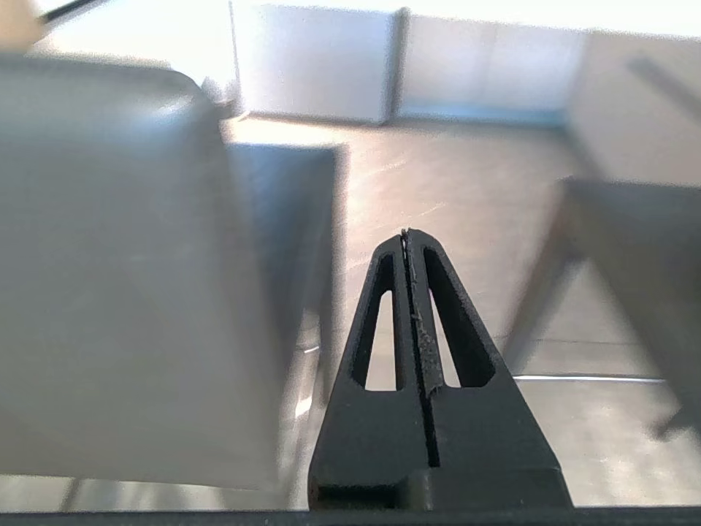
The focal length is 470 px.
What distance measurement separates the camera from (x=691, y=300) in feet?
1.312

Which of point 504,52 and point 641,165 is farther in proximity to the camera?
point 504,52

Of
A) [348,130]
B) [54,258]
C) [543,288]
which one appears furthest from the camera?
[348,130]

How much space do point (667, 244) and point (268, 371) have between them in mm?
433

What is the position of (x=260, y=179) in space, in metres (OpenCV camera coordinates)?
(-0.100, -0.093, 0.529)

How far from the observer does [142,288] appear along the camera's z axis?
0.617 ft

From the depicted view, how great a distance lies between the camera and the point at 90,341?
210 millimetres

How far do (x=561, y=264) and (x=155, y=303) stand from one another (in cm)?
55.5

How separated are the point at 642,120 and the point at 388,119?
0.951 m

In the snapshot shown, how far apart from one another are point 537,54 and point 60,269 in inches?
81.75

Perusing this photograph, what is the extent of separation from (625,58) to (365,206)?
3.284 ft

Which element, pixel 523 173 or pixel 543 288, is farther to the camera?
pixel 523 173

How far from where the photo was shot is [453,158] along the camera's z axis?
183.3 centimetres

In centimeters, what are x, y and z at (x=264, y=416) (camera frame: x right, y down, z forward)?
(-4.7, 8.4, 26.0)

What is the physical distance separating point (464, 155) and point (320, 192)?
146.5 cm

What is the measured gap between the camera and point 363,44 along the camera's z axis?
1.789 meters

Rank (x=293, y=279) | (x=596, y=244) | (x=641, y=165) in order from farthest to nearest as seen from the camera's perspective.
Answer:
1. (x=641, y=165)
2. (x=596, y=244)
3. (x=293, y=279)

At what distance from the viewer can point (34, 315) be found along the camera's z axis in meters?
0.200

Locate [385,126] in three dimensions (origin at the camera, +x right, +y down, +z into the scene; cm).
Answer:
(15.0, -58.7, 201.9)

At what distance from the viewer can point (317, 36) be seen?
5.821ft

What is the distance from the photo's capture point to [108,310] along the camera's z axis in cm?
19.7

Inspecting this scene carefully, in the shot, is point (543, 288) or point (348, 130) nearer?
point (543, 288)

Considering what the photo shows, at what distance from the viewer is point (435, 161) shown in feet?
5.889
